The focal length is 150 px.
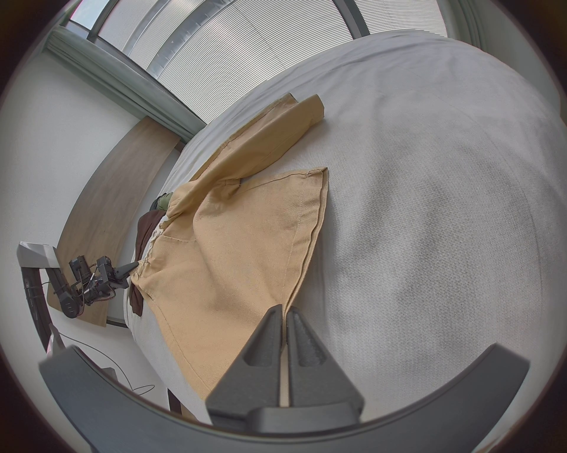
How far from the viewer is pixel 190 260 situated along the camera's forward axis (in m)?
0.235

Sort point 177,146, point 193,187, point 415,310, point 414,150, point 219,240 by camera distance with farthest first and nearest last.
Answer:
point 177,146
point 193,187
point 219,240
point 414,150
point 415,310

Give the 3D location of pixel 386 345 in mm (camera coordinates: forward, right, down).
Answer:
(77, 72, 84)

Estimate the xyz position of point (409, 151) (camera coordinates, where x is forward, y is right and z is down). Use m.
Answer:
(0.118, 0.127, -0.075)

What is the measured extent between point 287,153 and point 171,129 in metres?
1.429

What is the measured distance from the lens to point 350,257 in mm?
119

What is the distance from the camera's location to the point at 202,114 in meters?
1.037

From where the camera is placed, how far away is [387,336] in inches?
3.15

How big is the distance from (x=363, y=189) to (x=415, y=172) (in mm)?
54

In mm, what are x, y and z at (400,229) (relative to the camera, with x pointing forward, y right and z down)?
(104, 94, 2)

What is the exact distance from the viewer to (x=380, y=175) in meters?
0.130

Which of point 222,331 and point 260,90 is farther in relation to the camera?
point 260,90

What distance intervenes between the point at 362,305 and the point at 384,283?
23 millimetres

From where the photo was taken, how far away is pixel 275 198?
0.185 m

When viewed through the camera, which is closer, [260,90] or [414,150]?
[414,150]

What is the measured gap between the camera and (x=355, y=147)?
6.22 inches

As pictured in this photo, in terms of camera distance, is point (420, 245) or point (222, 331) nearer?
point (420, 245)

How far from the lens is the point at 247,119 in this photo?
0.436m

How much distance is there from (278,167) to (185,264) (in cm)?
22.7

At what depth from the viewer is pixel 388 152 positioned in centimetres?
13.1

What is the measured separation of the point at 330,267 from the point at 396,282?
55 mm

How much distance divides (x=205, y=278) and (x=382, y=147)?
0.272 metres

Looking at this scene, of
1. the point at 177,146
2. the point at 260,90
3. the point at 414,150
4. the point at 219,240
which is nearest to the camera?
the point at 414,150
